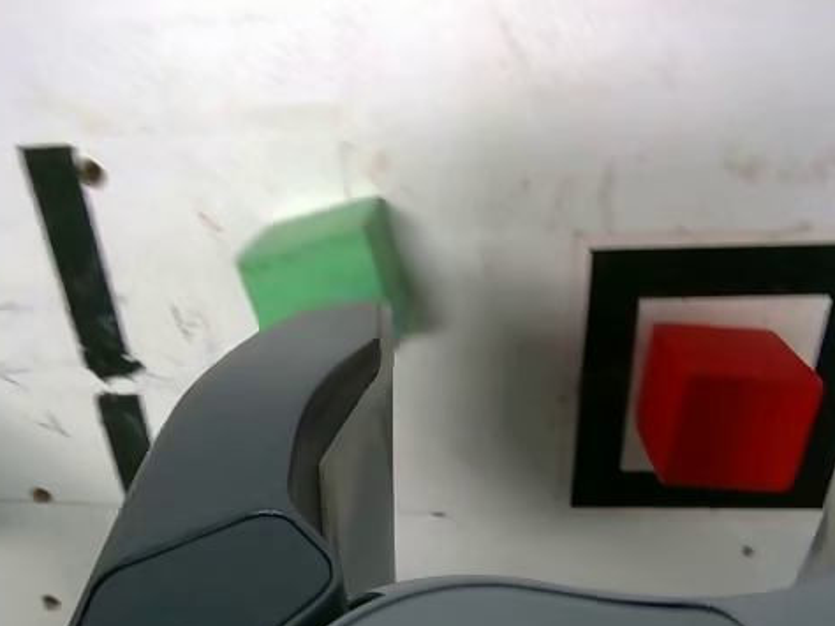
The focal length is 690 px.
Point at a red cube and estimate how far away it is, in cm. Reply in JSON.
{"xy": [730, 399], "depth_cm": 20.3}
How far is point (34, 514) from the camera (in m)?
0.311
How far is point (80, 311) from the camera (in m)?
0.259
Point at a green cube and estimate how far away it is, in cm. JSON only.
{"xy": [330, 258], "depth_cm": 19.6}
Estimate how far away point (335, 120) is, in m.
0.217
